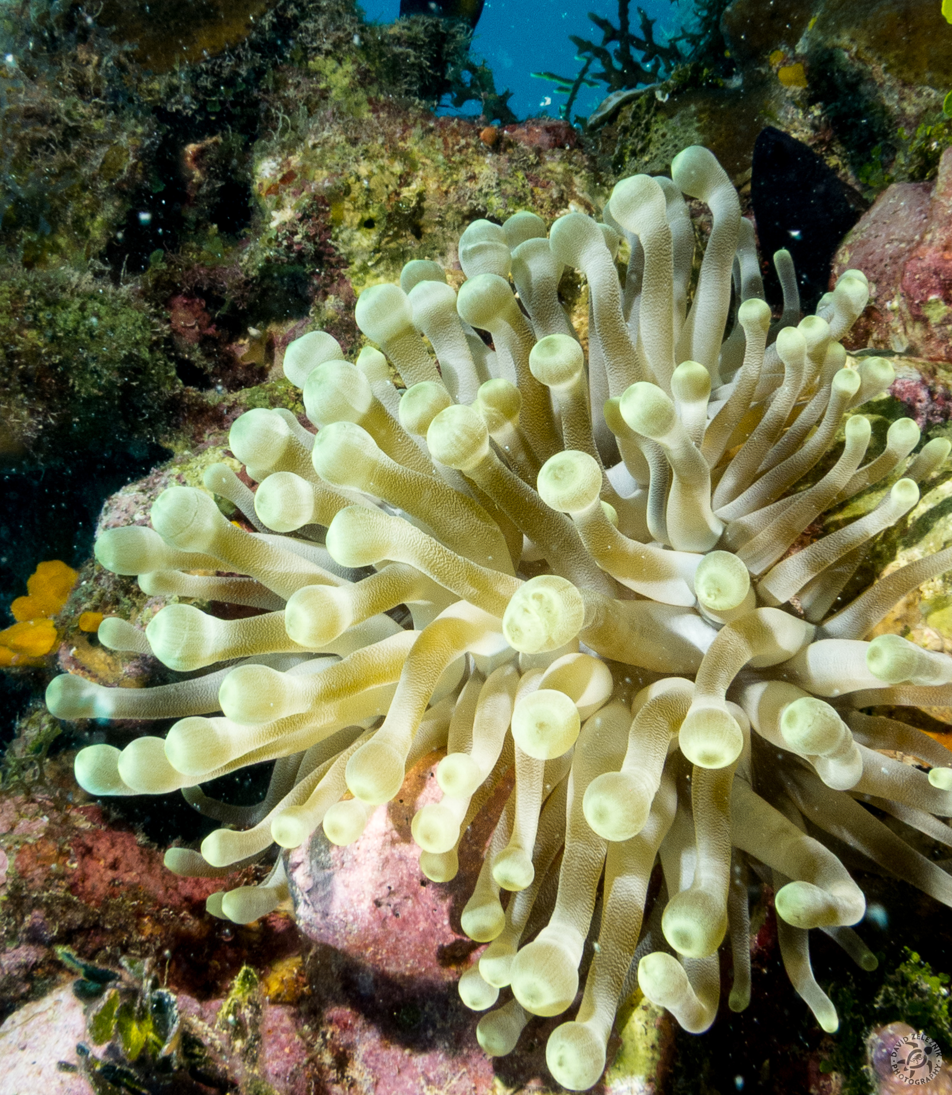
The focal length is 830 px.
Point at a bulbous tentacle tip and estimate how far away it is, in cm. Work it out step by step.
Pixel: (544, 978)
Edge pixels: (539, 939), (550, 1015)
Apparent size = sqrt((550 - 539)**2 + (1015 - 939)**2) = 77 px
Real size ~ 1.9 cm
Distance = focal length * real size / apparent size = 830 * 1.9 / 77 = 20.5 cm
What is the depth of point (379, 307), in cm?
25.5
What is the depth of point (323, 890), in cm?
27.0
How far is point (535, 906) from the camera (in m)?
0.258
